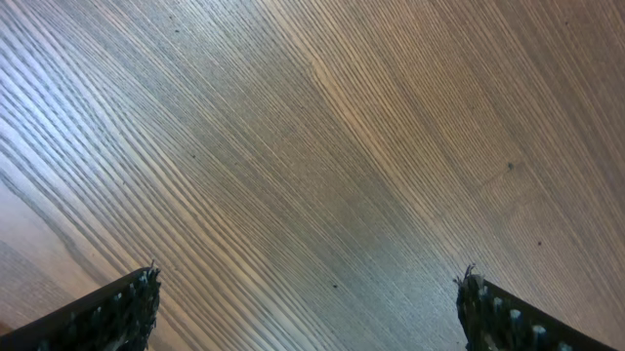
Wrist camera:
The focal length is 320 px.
Prompt: With the spot at pixel (157, 166) as zero, what's the depth of the spot at pixel (478, 247)?
(A) 7.4cm (B) 3.8cm
Response: B

Prompt: Which one's further back, the spot at pixel (217, 284) or the spot at pixel (127, 128)?
(A) the spot at pixel (127, 128) (B) the spot at pixel (217, 284)
Response: B

Prompt: Is the spot at pixel (121, 259) less than 50cm away from where the picture was taken?
(A) No (B) Yes
Response: B

